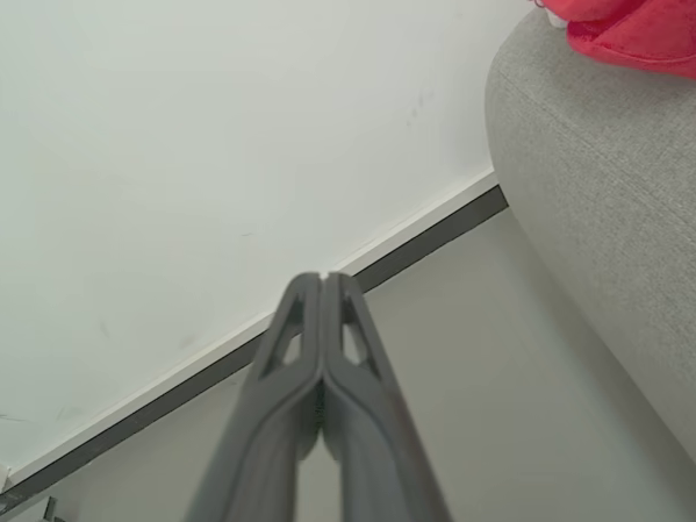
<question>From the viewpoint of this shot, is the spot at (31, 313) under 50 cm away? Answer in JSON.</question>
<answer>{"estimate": false}</answer>
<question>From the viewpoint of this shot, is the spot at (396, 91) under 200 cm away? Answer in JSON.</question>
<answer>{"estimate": true}</answer>
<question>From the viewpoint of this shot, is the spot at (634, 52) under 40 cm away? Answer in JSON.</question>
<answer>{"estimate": true}</answer>
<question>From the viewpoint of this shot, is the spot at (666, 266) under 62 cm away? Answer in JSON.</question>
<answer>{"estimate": true}</answer>
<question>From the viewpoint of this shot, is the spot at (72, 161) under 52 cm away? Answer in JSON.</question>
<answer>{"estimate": false}</answer>
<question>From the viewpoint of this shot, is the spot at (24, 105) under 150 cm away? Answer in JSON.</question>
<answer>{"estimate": true}</answer>
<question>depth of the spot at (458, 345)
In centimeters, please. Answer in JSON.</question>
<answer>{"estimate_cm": 72.2}</answer>
